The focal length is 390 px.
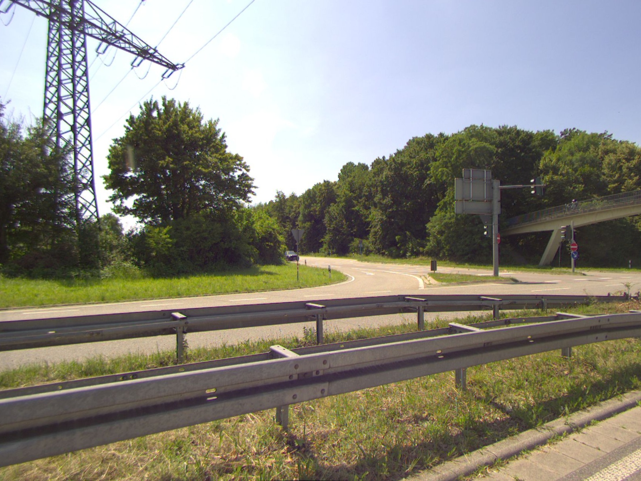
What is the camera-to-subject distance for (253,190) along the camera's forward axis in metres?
29.2

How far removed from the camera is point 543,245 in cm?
4878

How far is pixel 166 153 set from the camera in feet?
83.0

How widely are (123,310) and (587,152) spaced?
63.1m

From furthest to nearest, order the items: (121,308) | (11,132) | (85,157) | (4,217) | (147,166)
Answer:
1. (85,157)
2. (147,166)
3. (4,217)
4. (11,132)
5. (121,308)

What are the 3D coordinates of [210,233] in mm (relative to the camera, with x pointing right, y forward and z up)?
(-6759, 23826, 412)

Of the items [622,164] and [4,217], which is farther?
[622,164]

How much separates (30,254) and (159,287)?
7.95m

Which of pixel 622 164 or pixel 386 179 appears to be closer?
pixel 622 164

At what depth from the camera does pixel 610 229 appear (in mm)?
49828

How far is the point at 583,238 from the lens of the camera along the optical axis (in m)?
48.5

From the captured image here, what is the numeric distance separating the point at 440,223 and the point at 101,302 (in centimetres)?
4937

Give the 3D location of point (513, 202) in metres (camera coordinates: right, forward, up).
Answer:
(28.13, 59.05, 5.30)

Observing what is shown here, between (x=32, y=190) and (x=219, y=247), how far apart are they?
34.1 ft

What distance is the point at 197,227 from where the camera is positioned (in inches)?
913

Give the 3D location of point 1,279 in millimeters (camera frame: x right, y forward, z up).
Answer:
(-11552, 13792, -1371)

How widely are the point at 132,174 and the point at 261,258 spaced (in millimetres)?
13021

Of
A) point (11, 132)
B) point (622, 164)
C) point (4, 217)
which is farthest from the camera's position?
point (622, 164)

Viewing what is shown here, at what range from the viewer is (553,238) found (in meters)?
48.2

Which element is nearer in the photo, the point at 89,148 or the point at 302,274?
the point at 302,274

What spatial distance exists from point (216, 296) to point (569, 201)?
45.0 meters

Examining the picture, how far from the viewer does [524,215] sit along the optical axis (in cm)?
5560

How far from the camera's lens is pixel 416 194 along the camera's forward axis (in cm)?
7693
